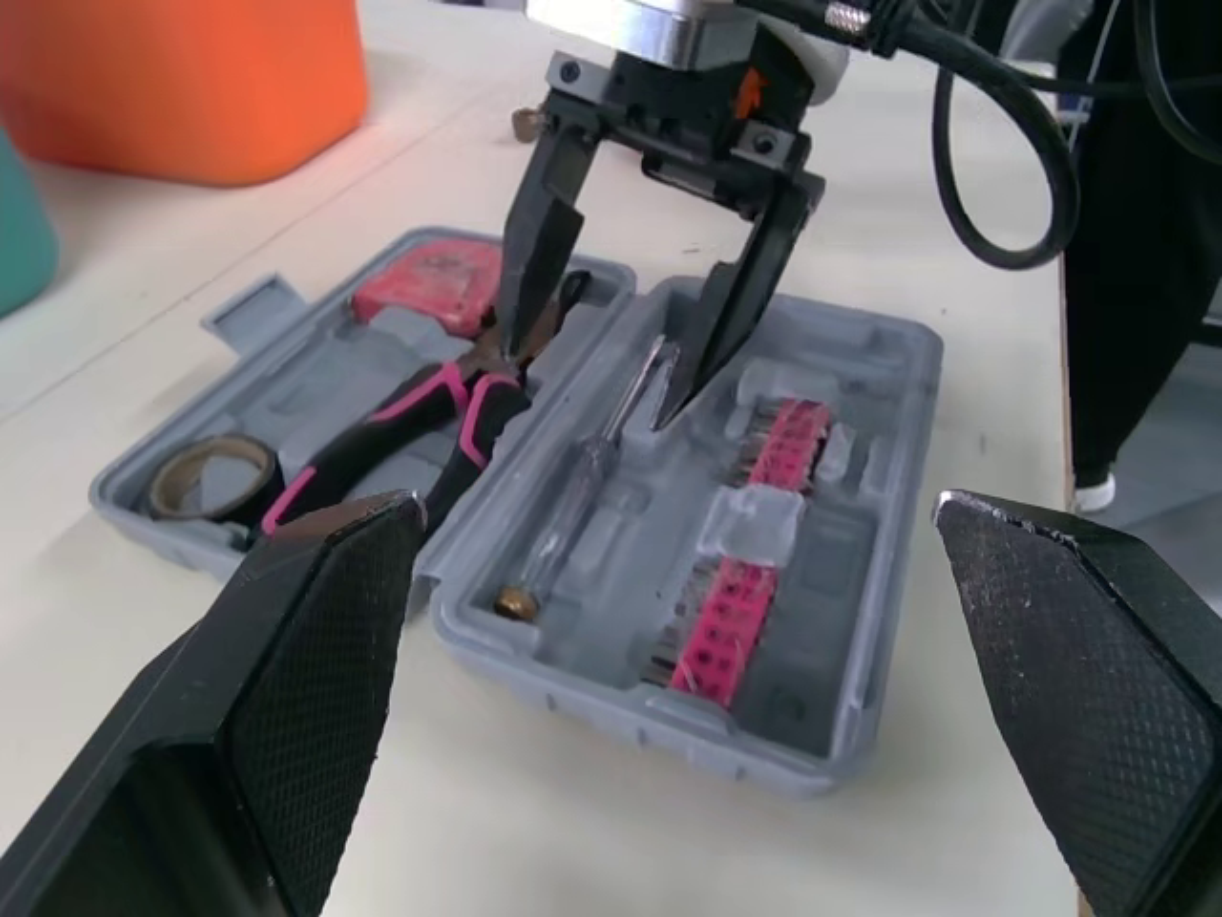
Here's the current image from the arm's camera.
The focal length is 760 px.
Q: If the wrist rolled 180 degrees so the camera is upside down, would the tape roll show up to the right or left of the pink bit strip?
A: Right
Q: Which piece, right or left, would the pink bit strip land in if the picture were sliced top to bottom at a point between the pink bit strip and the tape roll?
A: Right
